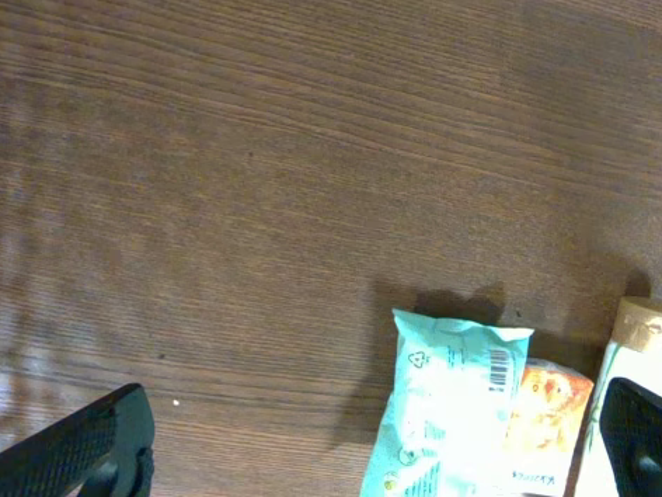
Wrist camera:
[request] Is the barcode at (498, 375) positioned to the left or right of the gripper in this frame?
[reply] right
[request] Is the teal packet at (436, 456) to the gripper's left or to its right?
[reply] right
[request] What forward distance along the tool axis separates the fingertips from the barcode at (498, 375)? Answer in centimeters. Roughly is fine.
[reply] 12
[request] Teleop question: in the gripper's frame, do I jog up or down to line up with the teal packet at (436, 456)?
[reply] down
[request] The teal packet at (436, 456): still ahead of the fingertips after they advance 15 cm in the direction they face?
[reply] No.
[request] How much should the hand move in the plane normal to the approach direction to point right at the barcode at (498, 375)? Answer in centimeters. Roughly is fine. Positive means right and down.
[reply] (7, 10)
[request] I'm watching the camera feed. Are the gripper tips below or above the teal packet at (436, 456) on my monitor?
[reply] Above.
